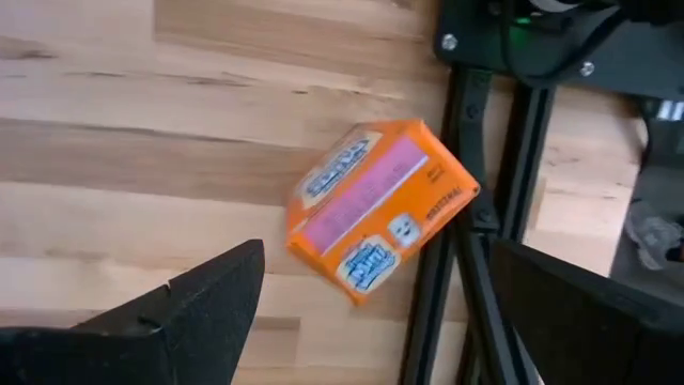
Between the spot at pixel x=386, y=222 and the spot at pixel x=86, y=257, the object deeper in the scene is the spot at pixel x=86, y=257.
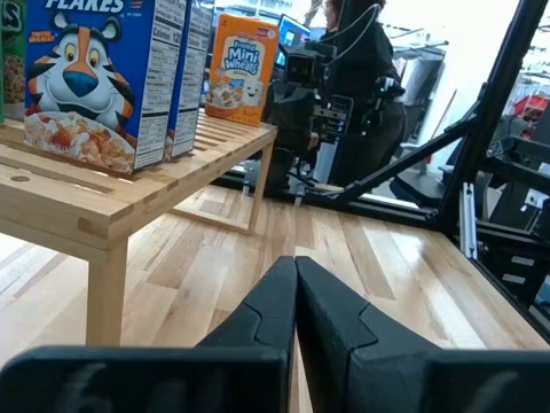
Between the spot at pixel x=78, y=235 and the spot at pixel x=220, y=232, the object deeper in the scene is the spot at pixel x=220, y=232.
